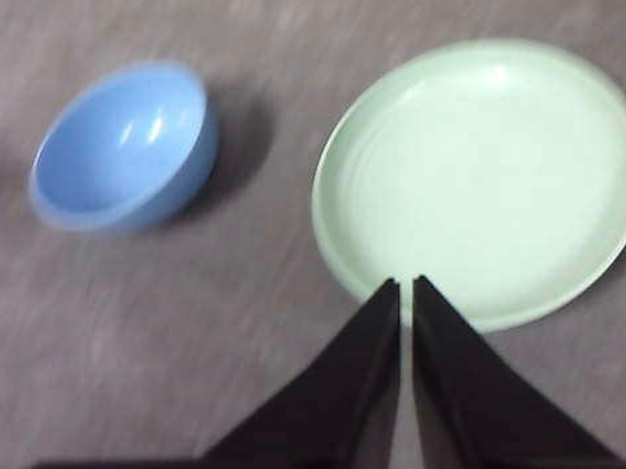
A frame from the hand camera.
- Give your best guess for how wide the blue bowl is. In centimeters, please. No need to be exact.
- about 13 centimetres
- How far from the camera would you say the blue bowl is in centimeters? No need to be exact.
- about 48 centimetres
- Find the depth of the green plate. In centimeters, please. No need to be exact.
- about 38 centimetres
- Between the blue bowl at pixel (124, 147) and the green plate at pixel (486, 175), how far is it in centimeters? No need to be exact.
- about 29 centimetres
